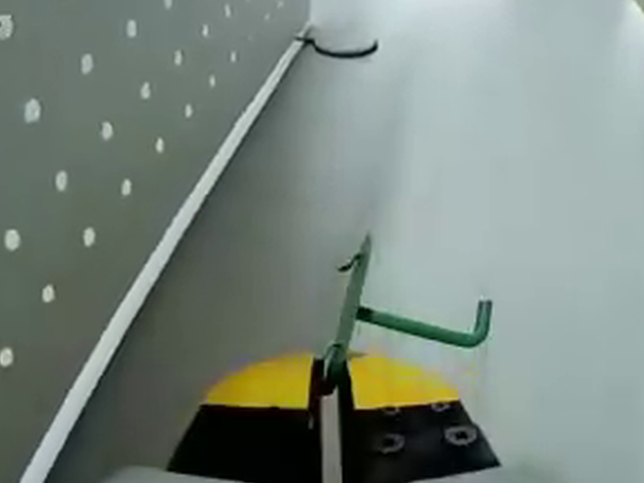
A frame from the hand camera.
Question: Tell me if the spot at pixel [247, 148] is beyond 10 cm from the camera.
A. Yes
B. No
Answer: A

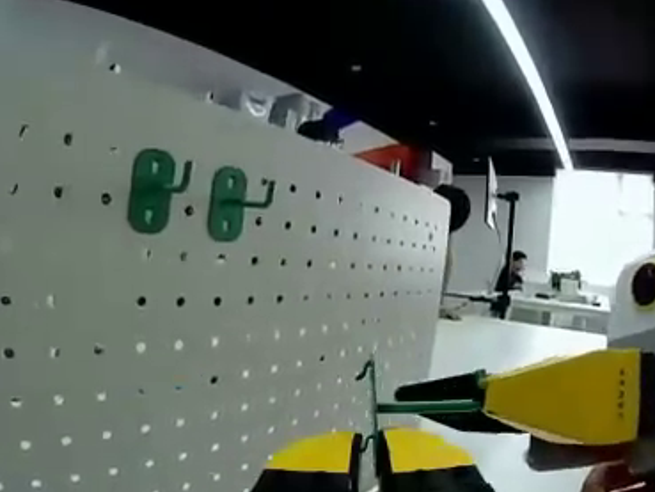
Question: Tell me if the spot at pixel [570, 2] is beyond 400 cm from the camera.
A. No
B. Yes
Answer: A

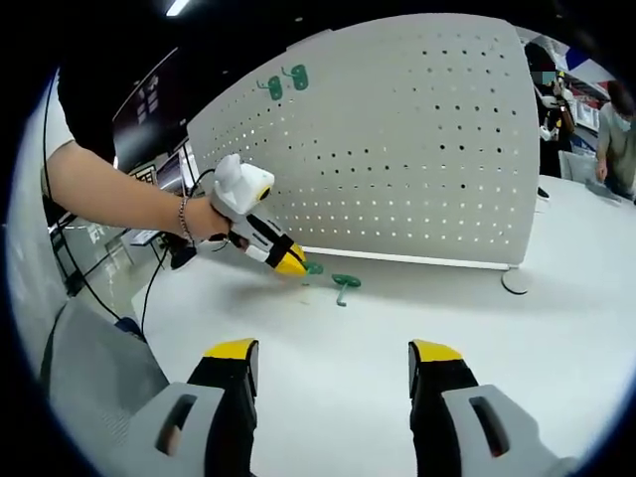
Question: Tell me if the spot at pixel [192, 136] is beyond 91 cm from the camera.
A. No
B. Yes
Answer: A

